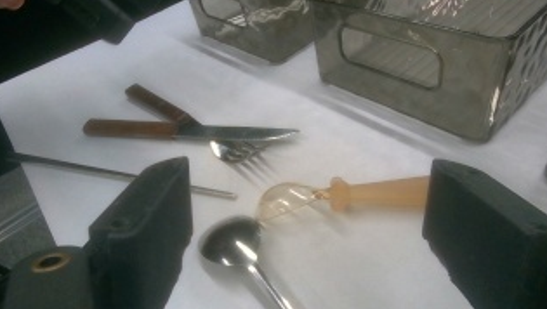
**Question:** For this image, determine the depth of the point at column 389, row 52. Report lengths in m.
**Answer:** 0.346 meters.

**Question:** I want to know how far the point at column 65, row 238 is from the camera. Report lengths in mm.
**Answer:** 262 millimeters.

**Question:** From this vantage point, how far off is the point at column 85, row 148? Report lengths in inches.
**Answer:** 13.2 inches.

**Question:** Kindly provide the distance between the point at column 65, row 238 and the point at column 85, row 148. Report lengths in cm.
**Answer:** 10.0 centimeters.

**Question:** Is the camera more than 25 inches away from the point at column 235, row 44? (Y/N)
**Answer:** N.

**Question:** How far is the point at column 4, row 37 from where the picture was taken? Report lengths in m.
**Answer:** 1.129 meters.

